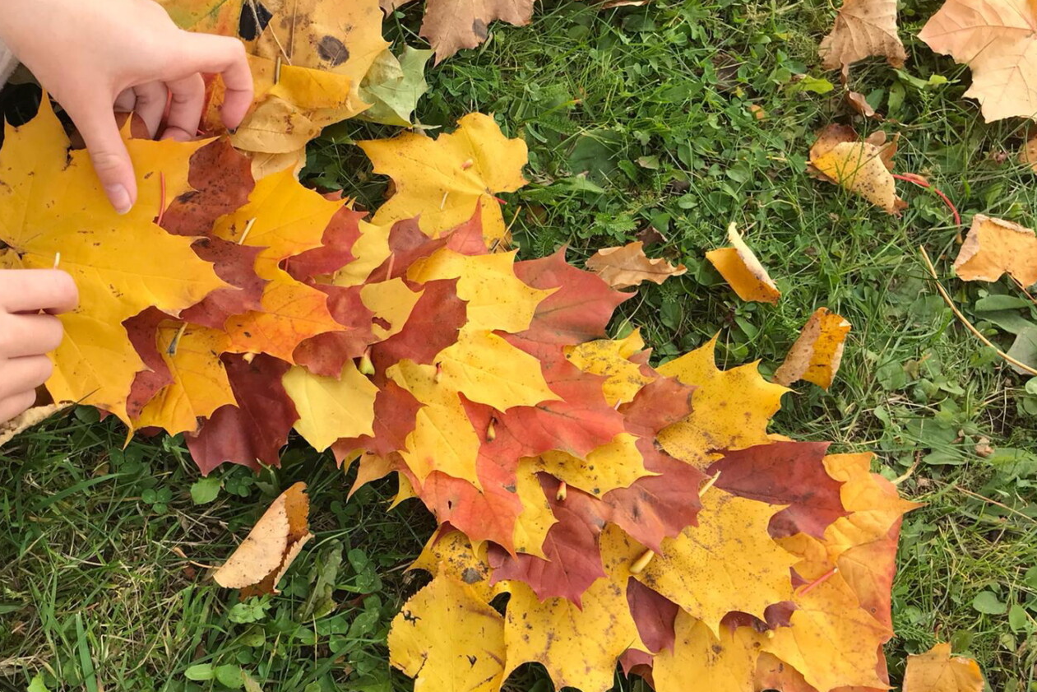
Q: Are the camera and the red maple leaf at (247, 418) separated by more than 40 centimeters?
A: Yes.
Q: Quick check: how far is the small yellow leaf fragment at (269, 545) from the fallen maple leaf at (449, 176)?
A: About 25.2 centimeters.
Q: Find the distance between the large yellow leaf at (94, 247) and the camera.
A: About 57.3 centimeters.
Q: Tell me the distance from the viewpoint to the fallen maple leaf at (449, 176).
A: About 68.2 centimeters.
